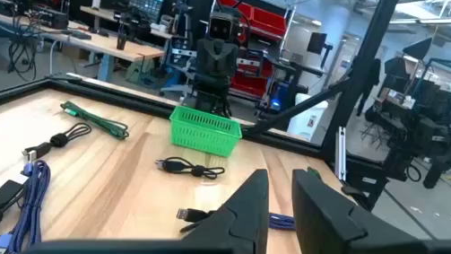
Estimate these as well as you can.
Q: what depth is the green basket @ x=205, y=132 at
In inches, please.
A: 22.9 in.
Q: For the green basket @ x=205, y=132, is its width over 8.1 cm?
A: Yep.
